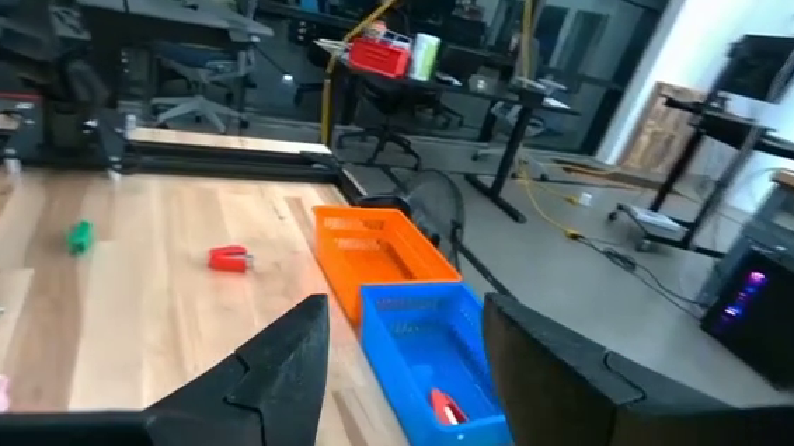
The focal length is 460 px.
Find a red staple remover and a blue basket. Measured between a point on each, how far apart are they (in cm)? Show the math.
Red staple remover: pixel (227, 258), depth ≈ 46.2 cm
Blue basket: pixel (421, 331), depth ≈ 44.3 cm
Difference across the image ≈ 20.7 cm
Depth difference = 46.2 − 44.3 = 1.9 cm
Total distance = √(difference across the image² + depth difference²) = √(20.7² + 1.9²) = 20.8 cm
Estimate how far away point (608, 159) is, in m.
5.028
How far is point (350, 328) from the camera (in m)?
0.435
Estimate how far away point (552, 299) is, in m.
2.375
